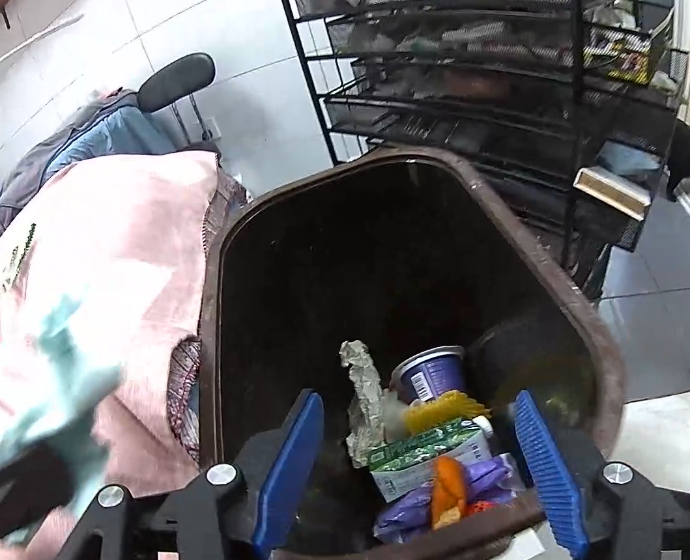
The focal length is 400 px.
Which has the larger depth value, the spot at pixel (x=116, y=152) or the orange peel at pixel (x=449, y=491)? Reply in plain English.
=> My answer is the spot at pixel (x=116, y=152).
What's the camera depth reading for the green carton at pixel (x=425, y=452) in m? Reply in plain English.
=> Around 0.360 meters.
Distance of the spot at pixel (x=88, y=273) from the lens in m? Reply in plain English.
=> Maybe 0.234 meters.
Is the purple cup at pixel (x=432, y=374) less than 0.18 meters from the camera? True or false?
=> false
